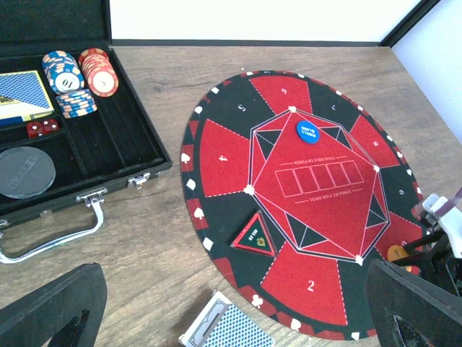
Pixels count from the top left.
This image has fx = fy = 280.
(1) Which way must the black case at column 106, row 151 move, left or right in the image, to line up with the gripper?
Solution: Right
(2) is the robot hand on the right or left of the grey disc at column 27, row 171 in this shot?
Solution: Right
